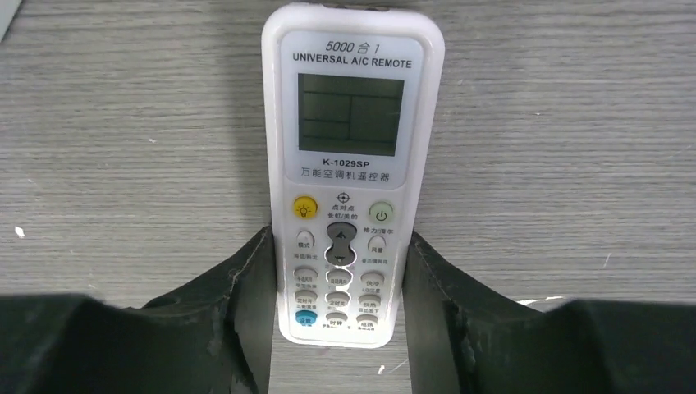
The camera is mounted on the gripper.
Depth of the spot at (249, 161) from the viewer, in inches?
5.3
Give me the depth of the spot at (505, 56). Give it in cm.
11.4
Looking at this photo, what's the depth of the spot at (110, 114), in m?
0.126
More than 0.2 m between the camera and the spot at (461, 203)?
no
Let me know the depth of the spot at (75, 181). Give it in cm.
14.0
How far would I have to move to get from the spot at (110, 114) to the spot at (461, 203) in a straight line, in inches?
5.3
